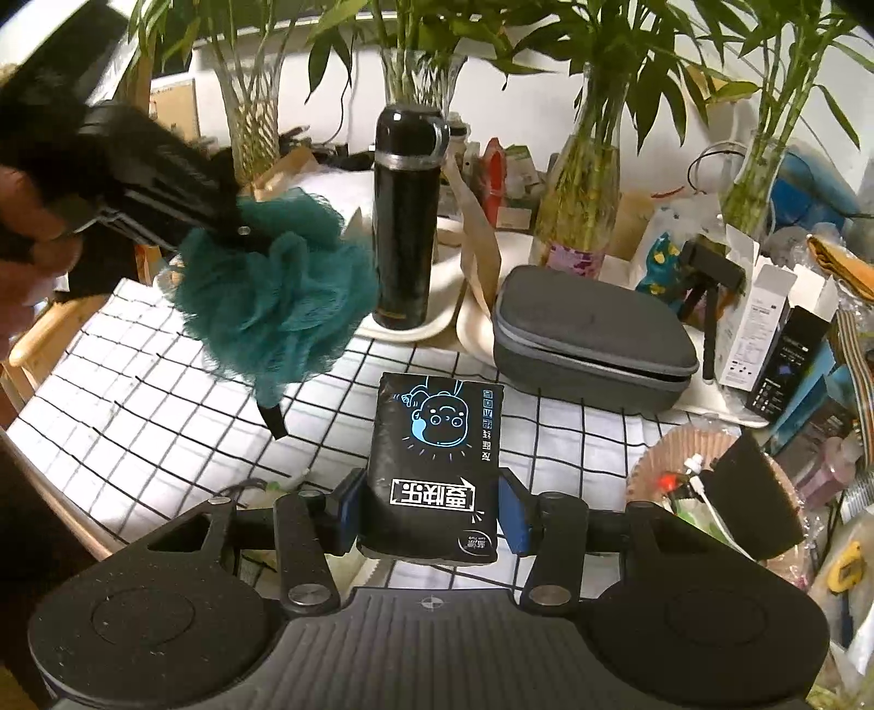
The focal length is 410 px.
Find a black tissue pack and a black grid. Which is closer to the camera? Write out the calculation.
Black tissue pack: pixel (432, 469), depth ~ 12.9 cm
Black grid: pixel (131, 425), depth ~ 33.6 cm
Comparison: 12.9 < 33.6
Closer to the camera: black tissue pack
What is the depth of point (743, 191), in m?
0.390
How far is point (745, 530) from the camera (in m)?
0.263
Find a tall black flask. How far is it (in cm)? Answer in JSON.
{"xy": [411, 134], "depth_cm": 30.0}
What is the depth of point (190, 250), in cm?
17.0
